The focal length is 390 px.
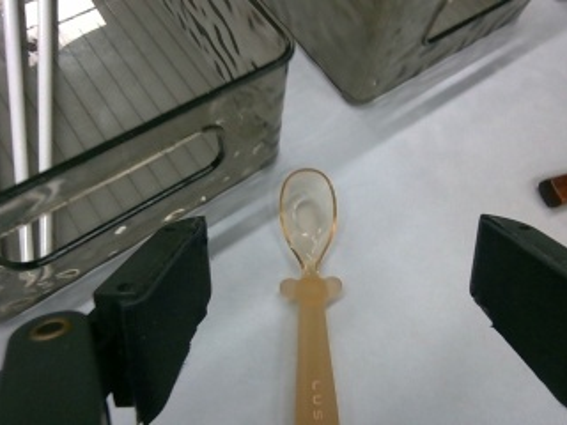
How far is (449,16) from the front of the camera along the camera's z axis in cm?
21.5

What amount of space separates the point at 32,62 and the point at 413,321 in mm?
237

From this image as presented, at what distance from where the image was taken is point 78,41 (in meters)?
0.22

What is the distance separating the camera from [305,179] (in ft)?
0.65

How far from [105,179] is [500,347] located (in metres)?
0.18

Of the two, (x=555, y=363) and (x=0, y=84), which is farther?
(x=0, y=84)

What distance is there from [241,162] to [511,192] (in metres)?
0.15

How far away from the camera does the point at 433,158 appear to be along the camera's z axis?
207mm

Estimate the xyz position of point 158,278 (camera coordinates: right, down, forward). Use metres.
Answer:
(-0.022, 0.012, 0.071)

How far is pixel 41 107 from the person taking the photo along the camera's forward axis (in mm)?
201

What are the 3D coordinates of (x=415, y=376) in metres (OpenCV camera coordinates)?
(0.059, 0.073, 0.166)

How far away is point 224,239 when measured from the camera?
186mm

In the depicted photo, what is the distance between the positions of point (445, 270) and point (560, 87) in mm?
152

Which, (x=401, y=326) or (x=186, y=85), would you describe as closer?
(x=401, y=326)

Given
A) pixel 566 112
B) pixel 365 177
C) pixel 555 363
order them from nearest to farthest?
pixel 555 363, pixel 365 177, pixel 566 112

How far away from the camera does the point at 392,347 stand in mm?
170

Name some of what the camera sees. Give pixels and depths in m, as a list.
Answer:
- amber plastic spoon (314,293): 0.169 m

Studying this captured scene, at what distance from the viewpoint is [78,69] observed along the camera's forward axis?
0.704ft
